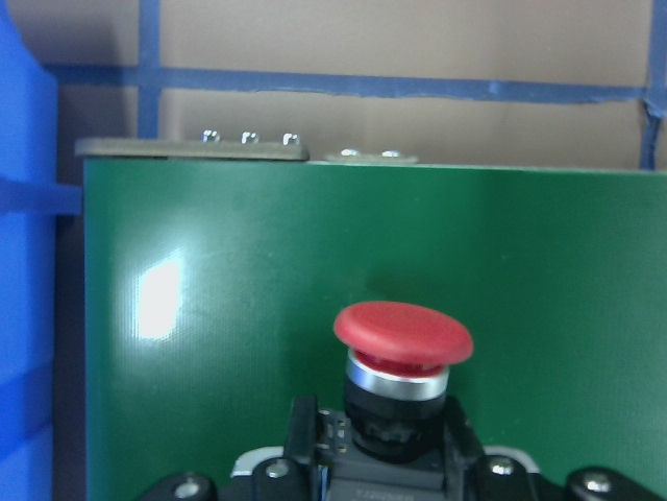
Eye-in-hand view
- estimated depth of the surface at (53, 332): 24 cm.
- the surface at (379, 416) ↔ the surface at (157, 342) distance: 9 cm.
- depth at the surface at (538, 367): 17 cm.
